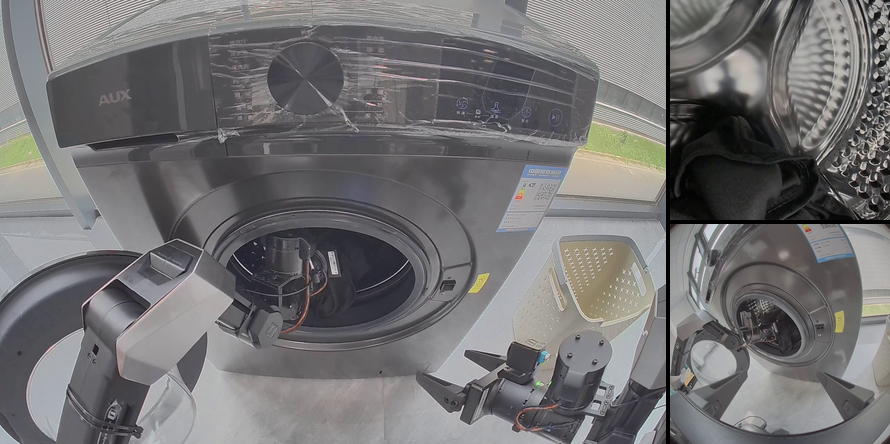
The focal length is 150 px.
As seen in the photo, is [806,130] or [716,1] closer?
[716,1]

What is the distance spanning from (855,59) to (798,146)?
198 millimetres

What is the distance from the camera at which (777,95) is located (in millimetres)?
201

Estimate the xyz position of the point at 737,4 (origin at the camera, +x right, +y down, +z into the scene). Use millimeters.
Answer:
(-41, -124, 152)

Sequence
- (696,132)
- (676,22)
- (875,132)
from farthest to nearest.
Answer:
(875,132)
(696,132)
(676,22)

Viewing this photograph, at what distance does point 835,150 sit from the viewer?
1.005 feet

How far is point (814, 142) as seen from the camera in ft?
1.016

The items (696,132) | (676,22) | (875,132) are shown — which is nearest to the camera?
(676,22)

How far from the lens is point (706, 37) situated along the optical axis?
0.147m

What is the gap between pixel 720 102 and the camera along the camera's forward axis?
168mm

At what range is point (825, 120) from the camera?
30.9 centimetres

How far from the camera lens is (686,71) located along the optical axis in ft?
0.476

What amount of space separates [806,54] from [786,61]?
60mm

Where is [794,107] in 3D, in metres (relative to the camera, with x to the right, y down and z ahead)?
(0.023, -0.005, 0.243)

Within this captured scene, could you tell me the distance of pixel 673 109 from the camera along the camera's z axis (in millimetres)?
159

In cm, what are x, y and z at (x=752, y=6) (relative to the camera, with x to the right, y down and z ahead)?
(-2.5, -12.1, 15.5)

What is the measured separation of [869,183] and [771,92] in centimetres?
21.9

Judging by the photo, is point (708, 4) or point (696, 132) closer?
point (708, 4)

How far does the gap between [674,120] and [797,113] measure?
0.194 meters

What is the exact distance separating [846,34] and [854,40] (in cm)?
1.8

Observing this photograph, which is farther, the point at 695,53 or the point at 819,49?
the point at 819,49

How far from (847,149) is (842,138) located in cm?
2.8

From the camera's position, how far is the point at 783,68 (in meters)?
0.196
